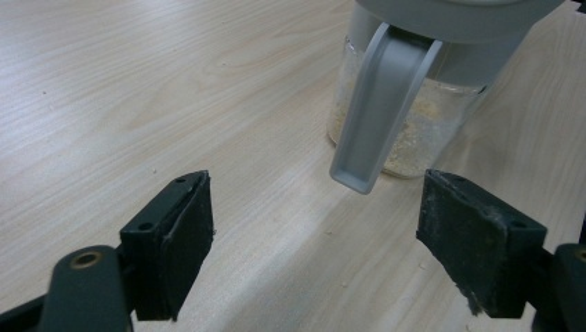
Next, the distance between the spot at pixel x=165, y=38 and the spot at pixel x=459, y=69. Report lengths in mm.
It's about 242 mm.
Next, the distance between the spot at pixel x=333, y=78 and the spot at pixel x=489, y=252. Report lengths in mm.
It's about 198 mm.
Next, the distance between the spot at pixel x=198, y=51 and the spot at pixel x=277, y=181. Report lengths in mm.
It's about 151 mm.
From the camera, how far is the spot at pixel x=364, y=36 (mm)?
Around 133 mm.
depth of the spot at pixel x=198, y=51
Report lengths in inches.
It's 10.0 in away.
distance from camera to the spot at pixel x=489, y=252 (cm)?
Maybe 6.7 cm.
